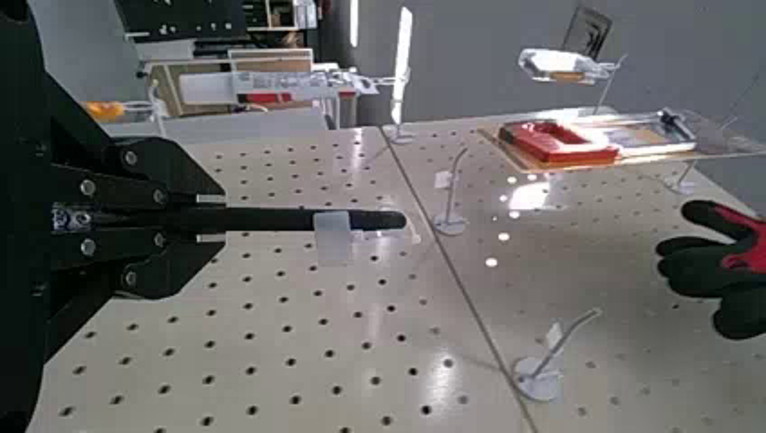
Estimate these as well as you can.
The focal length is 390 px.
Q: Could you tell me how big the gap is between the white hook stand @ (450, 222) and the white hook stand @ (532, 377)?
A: ~14 centimeters
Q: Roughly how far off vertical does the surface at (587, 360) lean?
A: ~90 deg
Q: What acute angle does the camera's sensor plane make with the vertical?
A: ~42 deg
